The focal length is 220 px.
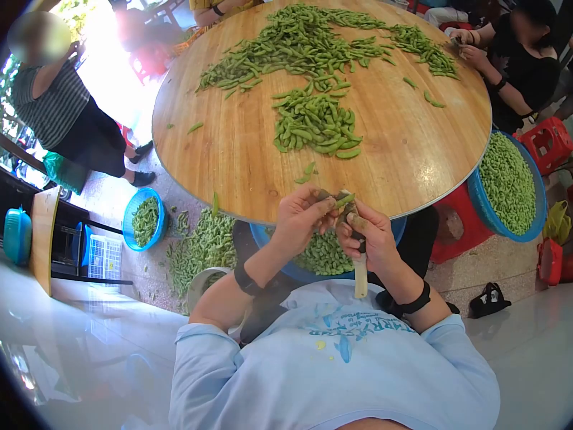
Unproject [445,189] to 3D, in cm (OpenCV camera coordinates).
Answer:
(32.4, -4.9, 36.3)

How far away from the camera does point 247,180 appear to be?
1.453 feet

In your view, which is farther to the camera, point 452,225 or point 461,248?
point 452,225

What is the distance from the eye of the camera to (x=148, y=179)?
1.434m

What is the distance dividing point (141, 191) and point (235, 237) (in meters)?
1.108

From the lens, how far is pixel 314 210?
0.317 m

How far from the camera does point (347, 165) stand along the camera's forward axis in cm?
41.3

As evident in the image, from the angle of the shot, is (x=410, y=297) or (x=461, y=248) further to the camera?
(x=461, y=248)

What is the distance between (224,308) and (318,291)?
0.189m

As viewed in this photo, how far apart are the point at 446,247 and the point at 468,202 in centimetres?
27.1

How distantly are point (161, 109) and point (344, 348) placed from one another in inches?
30.66

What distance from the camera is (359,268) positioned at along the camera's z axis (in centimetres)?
33.5

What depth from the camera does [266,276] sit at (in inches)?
13.60

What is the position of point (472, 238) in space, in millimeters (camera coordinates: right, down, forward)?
(710, 99, 623)

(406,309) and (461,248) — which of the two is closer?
(406,309)

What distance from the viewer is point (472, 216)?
1.918 ft

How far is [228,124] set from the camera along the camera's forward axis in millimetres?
496

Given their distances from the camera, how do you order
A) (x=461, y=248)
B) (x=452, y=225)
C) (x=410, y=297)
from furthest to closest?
(x=452, y=225)
(x=461, y=248)
(x=410, y=297)

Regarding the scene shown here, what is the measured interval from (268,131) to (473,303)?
4.246 feet

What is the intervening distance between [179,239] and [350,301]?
122.0 cm

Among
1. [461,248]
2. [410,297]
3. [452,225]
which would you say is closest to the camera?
[410,297]

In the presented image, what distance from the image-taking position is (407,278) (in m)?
0.307

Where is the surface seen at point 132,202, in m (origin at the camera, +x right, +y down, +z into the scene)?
(-1.117, -0.080, 1.303)
